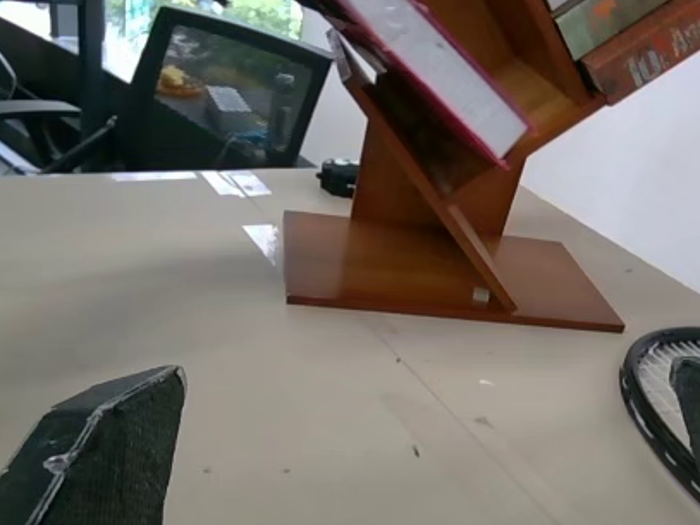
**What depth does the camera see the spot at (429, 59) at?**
~0.422 metres

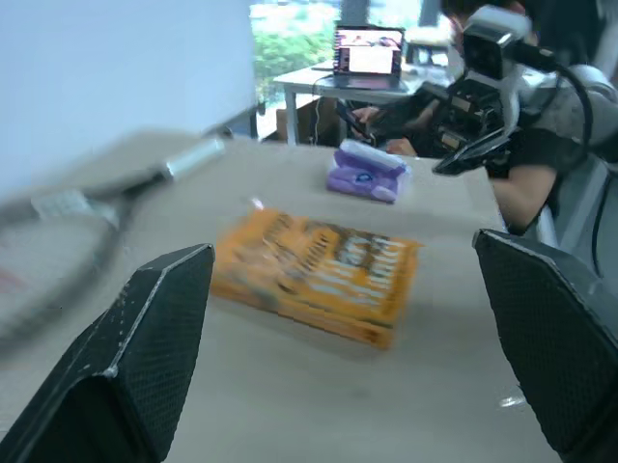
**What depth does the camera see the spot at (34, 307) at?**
~0.357 metres

